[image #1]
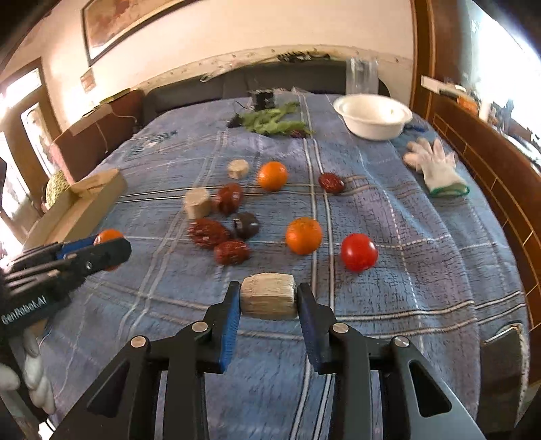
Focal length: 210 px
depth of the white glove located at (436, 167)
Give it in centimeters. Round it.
21 cm.
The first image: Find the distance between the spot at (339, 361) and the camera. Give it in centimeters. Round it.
6 cm.
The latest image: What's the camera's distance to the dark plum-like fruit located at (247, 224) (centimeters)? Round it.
19 cm.
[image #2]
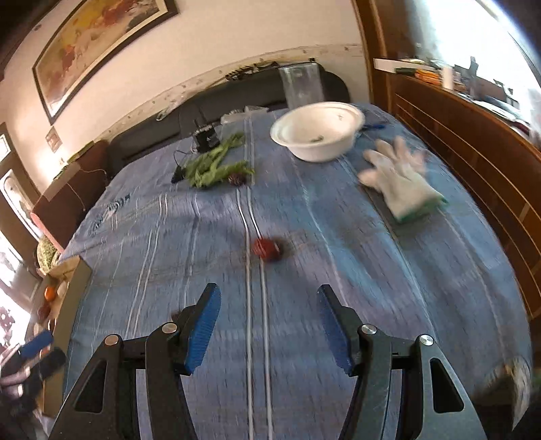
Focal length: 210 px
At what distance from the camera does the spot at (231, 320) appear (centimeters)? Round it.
17 cm.
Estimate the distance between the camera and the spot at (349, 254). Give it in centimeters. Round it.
18 cm.
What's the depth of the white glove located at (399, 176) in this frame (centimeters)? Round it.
20 cm.
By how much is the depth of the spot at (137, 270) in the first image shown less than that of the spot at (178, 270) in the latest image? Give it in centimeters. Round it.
5 cm.
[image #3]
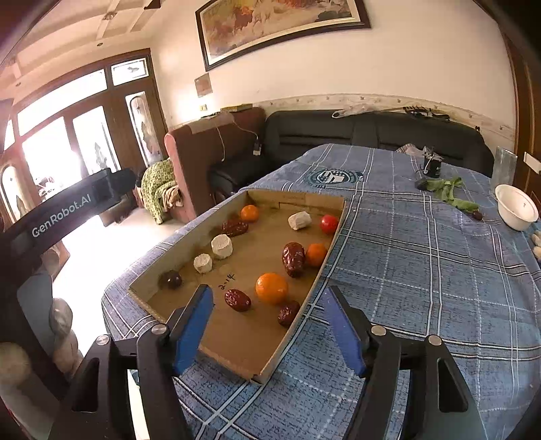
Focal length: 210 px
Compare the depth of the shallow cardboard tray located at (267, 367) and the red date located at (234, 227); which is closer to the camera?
The shallow cardboard tray.
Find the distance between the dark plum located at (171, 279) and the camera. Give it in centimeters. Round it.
26 cm.
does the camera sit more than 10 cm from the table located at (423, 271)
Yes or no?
Yes.
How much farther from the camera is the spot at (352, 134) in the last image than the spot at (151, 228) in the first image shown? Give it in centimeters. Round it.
101 cm.
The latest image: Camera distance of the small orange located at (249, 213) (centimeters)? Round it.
37 cm.
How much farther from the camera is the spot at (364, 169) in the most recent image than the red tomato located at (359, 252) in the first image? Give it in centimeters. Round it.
37 cm.
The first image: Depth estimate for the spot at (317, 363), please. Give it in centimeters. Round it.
6 cm.
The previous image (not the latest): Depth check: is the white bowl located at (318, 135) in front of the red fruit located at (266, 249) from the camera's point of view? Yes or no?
No.
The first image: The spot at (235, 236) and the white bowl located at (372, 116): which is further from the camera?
The white bowl located at (372, 116).
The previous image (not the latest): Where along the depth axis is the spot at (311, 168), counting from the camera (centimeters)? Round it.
29 cm.
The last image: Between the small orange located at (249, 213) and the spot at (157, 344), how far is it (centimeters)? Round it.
31 cm.
